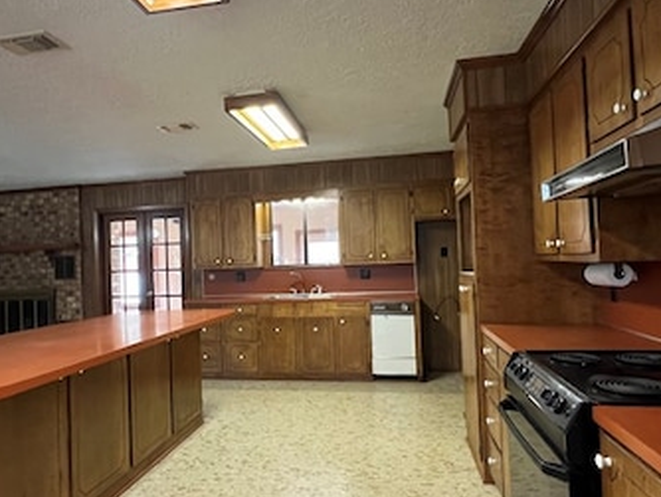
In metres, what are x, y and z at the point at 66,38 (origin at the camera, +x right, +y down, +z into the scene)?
(-1.29, -1.02, 2.43)

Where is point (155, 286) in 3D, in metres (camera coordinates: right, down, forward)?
(-2.37, 0.50, 6.77)

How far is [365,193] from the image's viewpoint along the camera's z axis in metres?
6.01

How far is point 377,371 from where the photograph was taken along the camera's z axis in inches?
225

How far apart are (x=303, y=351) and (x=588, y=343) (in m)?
3.67

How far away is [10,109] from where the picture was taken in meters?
3.45

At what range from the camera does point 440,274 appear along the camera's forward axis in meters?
6.30

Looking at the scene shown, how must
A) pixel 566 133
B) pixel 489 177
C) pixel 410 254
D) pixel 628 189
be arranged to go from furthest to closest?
pixel 410 254
pixel 489 177
pixel 566 133
pixel 628 189

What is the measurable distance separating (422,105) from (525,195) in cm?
129

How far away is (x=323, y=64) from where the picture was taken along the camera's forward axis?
9.98 feet

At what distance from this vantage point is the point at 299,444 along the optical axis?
3754 mm

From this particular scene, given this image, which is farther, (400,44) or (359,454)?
(359,454)

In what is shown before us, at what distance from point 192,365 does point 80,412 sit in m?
1.69

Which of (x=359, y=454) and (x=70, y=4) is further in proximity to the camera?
(x=359, y=454)

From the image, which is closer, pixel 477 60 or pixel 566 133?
pixel 566 133

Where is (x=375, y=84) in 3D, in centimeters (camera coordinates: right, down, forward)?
(26, -107, 345)

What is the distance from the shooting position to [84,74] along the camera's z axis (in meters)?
2.90

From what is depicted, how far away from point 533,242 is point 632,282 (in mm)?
526

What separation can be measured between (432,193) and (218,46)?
370cm

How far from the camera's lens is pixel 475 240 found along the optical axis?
311cm

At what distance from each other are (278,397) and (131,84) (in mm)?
3266

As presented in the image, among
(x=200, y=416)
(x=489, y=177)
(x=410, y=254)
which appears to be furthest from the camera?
(x=410, y=254)

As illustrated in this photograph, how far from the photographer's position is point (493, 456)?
292 cm
